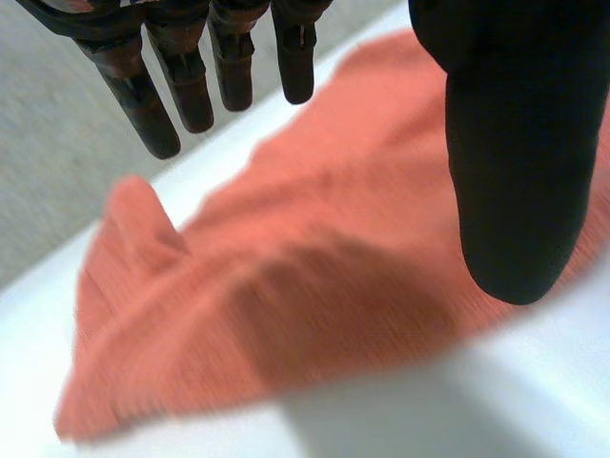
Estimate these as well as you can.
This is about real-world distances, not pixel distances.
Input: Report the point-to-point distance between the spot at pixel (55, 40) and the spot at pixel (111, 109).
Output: 12.0 centimeters
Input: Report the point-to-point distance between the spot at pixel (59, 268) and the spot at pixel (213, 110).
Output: 38.8 centimeters
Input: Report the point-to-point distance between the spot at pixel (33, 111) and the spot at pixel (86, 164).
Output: 10.8 centimeters
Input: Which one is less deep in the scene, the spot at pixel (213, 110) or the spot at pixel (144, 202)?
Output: The spot at pixel (144, 202)
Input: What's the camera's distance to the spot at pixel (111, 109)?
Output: 64.4 centimeters
